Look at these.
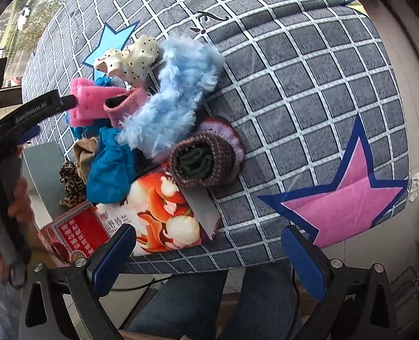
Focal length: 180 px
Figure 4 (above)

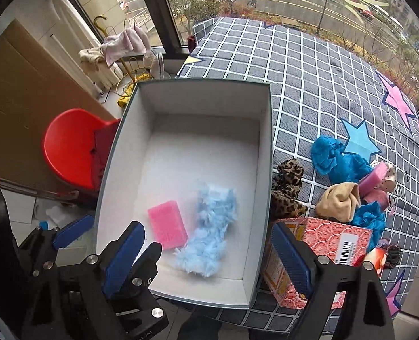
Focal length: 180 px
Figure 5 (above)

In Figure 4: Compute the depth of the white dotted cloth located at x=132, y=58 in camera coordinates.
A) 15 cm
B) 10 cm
A)
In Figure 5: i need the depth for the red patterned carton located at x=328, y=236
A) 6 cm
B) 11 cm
B)
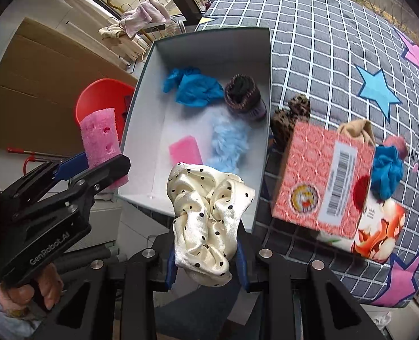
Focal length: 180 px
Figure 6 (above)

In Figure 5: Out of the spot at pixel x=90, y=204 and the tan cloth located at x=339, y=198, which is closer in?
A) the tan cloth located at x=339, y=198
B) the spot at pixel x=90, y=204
A)
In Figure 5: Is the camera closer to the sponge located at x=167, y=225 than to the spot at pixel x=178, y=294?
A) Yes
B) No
B)
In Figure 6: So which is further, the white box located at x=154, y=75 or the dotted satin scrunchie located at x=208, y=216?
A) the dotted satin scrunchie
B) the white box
B)
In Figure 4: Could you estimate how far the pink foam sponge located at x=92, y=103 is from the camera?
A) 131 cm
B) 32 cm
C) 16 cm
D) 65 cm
C)
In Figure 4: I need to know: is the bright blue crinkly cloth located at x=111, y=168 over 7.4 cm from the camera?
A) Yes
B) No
A)
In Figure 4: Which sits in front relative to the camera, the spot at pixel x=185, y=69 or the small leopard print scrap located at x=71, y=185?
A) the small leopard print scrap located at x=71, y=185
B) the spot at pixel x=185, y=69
B)
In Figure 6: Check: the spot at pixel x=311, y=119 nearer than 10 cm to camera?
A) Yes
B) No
B)
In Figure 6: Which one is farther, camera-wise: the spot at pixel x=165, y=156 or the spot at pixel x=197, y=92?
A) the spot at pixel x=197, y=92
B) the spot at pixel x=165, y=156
B)
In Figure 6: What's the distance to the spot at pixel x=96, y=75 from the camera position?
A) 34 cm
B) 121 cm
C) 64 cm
C)
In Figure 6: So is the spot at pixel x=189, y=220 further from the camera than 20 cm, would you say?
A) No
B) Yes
A)
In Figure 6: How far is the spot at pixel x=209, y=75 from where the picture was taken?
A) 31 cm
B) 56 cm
A)
